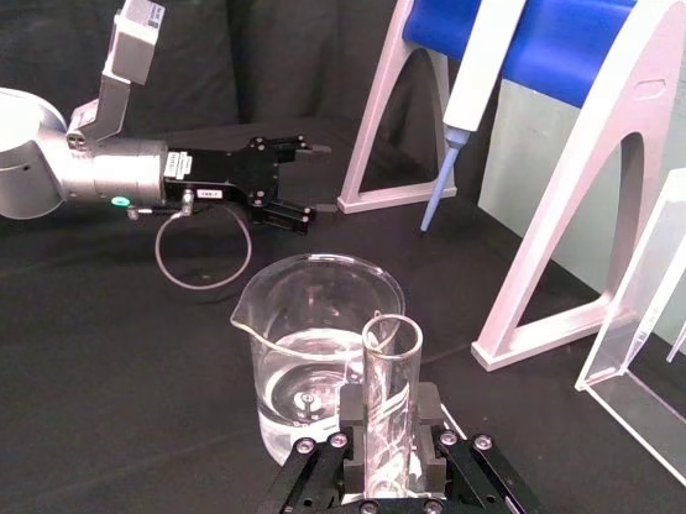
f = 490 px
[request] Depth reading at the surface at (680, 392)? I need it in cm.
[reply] 38.4
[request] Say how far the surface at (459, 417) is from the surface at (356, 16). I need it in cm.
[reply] 69.9
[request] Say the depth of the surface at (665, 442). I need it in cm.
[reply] 34.4
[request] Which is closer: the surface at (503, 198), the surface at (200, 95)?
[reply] surface at (200, 95)
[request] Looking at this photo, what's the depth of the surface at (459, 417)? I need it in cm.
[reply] 36.8
